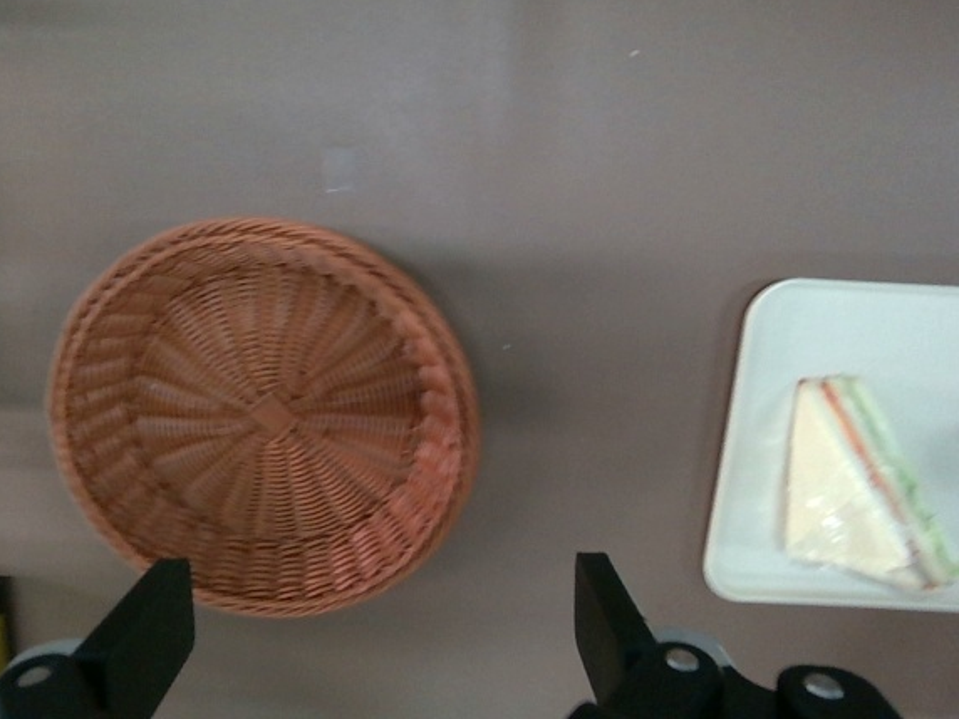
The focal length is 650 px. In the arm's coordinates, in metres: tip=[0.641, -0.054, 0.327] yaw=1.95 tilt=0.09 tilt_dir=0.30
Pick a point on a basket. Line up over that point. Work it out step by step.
Basket: at (264, 408)
Spot straight below the gripper: (409, 303)
Offset right in the image: about -0.114 m
Offset up in the image: about -0.090 m
Image right, in the arm's axes = (cos(yaw), sin(yaw)) = (cos(1.95), sin(1.95)) = (-0.370, 0.929)
Image up, in the arm's axes = (-sin(yaw), cos(yaw)) = (-0.929, -0.370)
Move = offset right * image right + offset up * image up = -0.114 * (-0.370, 0.929) + (-0.090) * (-0.929, -0.370) = (0.126, -0.073) m
New position = tip + move = (0.641, -0.054) + (0.126, -0.073) = (0.767, -0.127) m
Distance to move = sqrt(0.126^2 + (-0.073)^2) = 0.146 m
Lined up before moving (within 0.02 m)? 0.146 >= 0.02, so no
